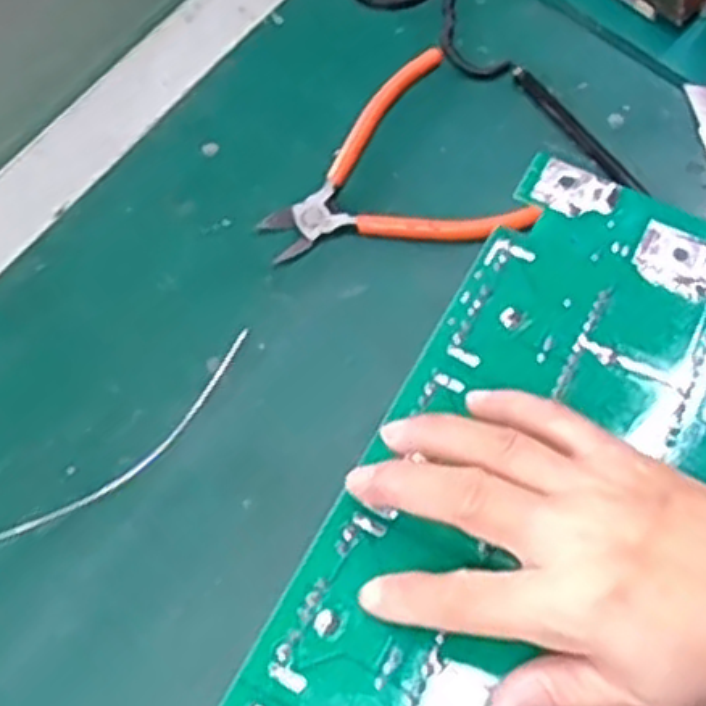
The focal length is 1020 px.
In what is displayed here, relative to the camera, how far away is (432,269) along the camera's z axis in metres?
0.530

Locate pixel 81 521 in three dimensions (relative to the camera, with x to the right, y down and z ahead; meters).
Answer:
(-0.128, 0.078, 0.522)

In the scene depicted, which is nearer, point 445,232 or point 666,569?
point 666,569

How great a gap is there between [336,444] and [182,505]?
79mm

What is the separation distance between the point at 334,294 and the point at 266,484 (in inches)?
3.97

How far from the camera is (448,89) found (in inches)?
22.77

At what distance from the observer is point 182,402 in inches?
21.13

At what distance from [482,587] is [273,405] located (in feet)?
0.800

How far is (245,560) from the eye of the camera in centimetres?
51.5

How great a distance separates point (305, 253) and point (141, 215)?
96 mm

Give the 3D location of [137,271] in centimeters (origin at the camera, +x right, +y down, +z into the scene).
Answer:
(-11.5, -4.6, 56.6)

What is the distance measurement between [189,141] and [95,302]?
0.336 feet

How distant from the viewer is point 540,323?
0.374 m

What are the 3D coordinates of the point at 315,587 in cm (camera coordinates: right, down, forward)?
(-1.1, 7.2, 33.4)

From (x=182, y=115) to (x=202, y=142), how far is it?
0.85 inches

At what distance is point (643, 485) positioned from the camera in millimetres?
304

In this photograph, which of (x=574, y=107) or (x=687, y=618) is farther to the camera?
(x=574, y=107)

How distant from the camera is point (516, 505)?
302mm

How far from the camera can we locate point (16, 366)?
0.559 m

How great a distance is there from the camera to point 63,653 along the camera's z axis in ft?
1.662

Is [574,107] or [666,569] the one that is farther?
[574,107]
